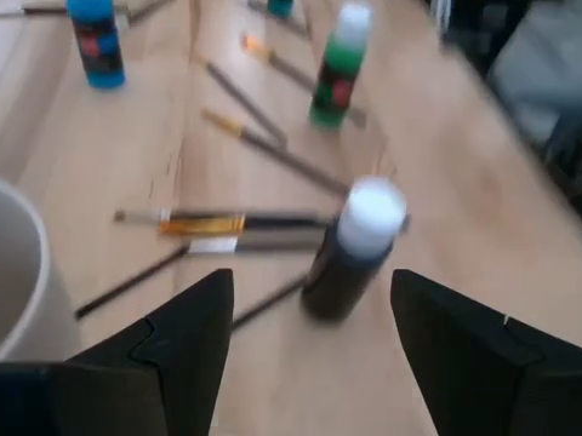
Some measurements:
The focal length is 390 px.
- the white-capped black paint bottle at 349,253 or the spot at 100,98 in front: the white-capped black paint bottle at 349,253
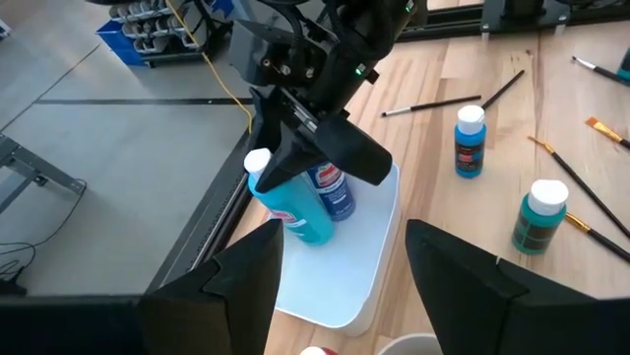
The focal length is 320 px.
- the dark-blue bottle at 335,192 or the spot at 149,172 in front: the dark-blue bottle at 335,192
